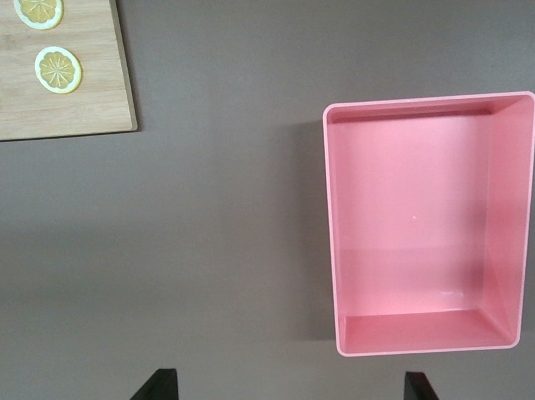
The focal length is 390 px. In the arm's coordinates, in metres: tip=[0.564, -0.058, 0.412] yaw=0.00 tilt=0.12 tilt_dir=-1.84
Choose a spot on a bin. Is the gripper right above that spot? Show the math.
Bin: at (428, 223)
Spot straight below the gripper: (319, 215)
Gap right in the image ≈ 0.159 m
Gap up in the image ≈ -0.013 m
Image right, in the arm's axes = (cos(yaw), sin(yaw)) = (cos(0.00), sin(0.00)) = (1.000, 0.000)
Image up, in the arm's axes = (-sin(yaw), cos(yaw)) = (0.000, 1.000)
Move = gap right × image right + gap up × image up = 0.159 × (1.000, 0.000) + (-0.013) × (0.000, 1.000) = (0.159, -0.013) m
New position = tip + move = (0.564, -0.058) + (0.159, -0.013) = (0.723, -0.071) m
Length of the move = √(0.159² + (-0.013)²) = 0.160 m
Lined up (within 0.02 m)? 0.160 ≥ 0.02, so no
